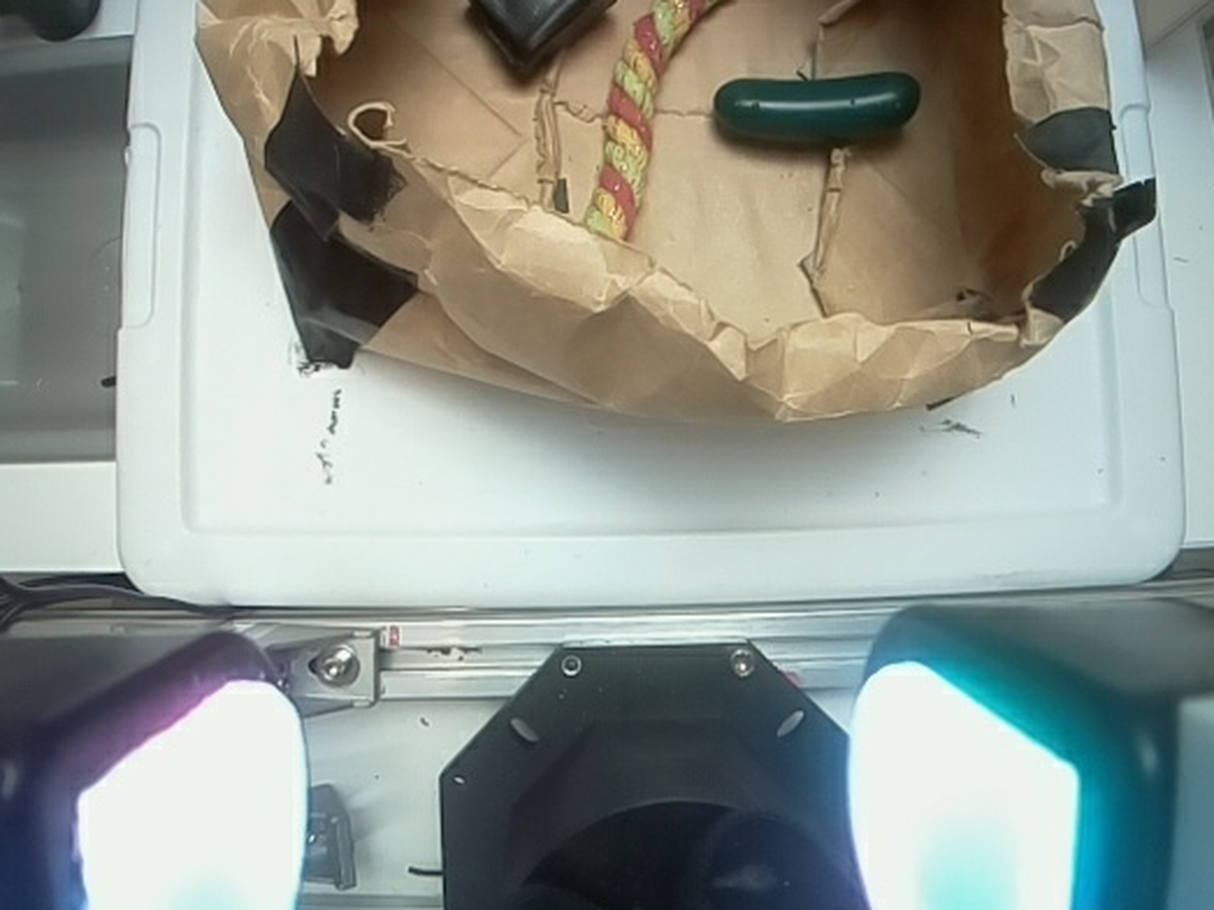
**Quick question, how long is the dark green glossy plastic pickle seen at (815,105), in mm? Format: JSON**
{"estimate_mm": 75}

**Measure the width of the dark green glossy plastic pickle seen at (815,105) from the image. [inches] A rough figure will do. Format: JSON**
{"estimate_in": 1}

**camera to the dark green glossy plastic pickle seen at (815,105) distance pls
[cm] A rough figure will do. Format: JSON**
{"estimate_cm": 28}

